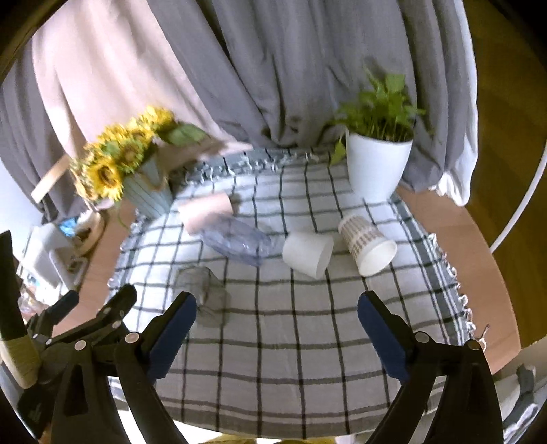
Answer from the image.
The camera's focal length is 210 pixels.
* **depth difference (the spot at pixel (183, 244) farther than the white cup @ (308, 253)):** 12 cm
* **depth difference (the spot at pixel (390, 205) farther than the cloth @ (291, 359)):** 16 cm
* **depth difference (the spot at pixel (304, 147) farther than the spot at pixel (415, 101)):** 22 cm
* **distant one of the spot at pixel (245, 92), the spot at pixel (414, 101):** the spot at pixel (245, 92)
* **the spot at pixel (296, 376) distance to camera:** 24 cm
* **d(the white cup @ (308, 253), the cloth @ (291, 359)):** 16 cm
